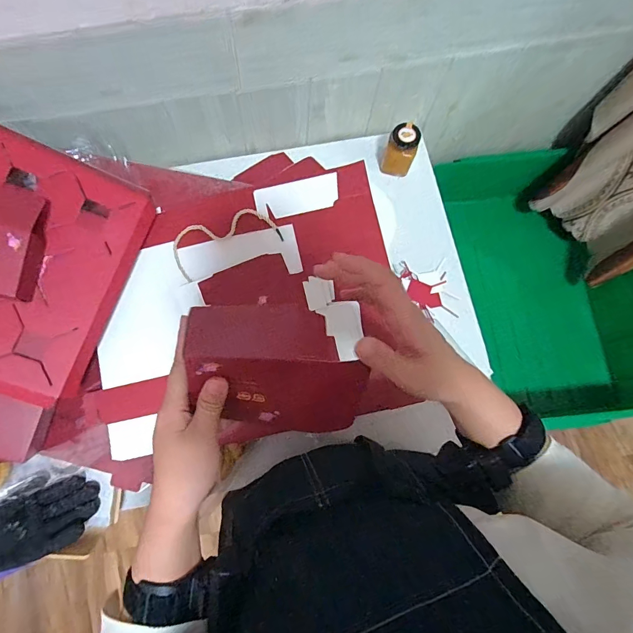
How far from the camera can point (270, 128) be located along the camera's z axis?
702mm

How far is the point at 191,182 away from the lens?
60.9cm

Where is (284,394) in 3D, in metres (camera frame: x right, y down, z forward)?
(-0.030, 0.068, 0.316)

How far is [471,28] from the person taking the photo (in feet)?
2.010

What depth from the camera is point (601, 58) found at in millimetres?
724

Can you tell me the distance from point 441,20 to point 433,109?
0.546ft

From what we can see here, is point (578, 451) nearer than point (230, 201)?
No

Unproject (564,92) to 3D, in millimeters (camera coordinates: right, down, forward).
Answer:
(468, -423, 795)

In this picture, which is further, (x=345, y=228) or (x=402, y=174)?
(x=402, y=174)

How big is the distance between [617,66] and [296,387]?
0.840m

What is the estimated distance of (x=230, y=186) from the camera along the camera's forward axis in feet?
1.993

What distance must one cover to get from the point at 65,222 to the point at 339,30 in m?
0.465

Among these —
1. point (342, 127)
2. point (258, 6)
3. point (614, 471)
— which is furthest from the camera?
point (614, 471)

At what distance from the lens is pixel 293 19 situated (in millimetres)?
528

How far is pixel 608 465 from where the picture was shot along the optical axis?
4.102 ft

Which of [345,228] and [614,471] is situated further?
[614,471]

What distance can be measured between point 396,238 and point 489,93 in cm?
31.3

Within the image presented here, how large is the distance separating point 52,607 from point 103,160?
137.2cm

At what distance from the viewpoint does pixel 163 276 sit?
565mm

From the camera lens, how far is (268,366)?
30.9 cm

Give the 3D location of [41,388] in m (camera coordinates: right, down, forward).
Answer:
(-0.372, 0.098, 0.467)

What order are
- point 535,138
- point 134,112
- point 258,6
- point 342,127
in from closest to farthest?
point 258,6, point 134,112, point 342,127, point 535,138

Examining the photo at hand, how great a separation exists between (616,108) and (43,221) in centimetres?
99.4
